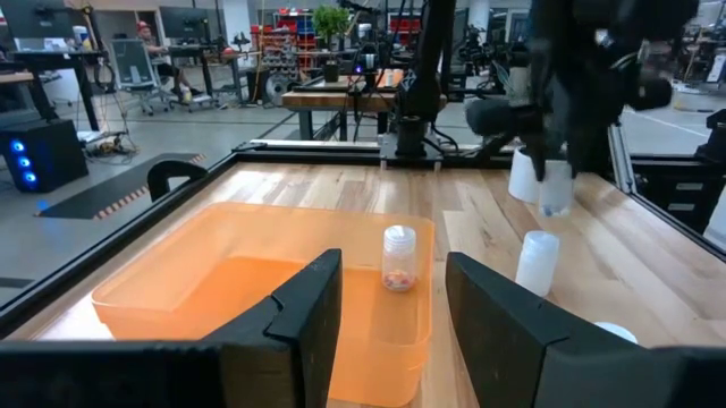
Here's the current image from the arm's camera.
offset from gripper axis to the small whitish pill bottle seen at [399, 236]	0.9 inches to the right, 3.8 inches down
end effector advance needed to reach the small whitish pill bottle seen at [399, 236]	9.4 inches
